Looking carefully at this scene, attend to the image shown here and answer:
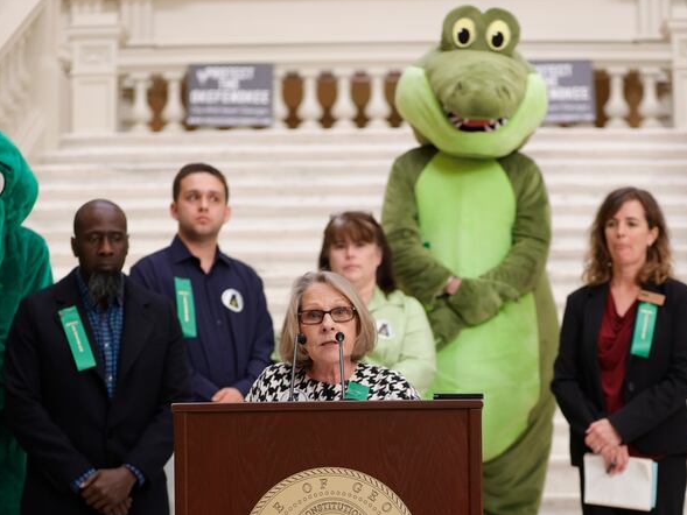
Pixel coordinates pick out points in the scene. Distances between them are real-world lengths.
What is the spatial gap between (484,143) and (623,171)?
330cm

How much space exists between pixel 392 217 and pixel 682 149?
3.84m

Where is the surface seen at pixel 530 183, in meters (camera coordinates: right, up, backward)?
(0.64, 0.25, -4.55)

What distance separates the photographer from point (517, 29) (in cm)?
472

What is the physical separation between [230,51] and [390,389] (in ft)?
21.5

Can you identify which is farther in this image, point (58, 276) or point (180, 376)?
point (58, 276)

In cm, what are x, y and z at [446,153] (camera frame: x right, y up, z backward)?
(36, 36, -464)

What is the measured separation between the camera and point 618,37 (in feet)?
31.4

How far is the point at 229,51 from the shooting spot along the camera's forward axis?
9315 mm

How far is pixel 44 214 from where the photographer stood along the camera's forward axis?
7.27 m

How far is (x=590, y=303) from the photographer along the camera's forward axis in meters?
4.16

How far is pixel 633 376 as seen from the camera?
13.3 feet

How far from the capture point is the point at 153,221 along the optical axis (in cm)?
724

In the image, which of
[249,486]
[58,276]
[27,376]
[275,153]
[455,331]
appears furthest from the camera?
[275,153]

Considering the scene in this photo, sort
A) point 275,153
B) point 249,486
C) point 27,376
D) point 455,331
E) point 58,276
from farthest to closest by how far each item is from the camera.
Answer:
point 275,153, point 58,276, point 455,331, point 27,376, point 249,486

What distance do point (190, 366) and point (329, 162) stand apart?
146 inches

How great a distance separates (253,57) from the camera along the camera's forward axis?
924cm

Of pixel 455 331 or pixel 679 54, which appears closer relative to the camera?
pixel 455 331

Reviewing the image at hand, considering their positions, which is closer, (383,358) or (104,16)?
(383,358)

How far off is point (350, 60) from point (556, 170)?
2093 millimetres

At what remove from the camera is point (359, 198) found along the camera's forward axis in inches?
292

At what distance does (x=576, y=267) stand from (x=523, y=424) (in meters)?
2.39

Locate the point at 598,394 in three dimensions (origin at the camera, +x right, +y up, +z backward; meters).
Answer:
(0.78, -0.42, -4.08)
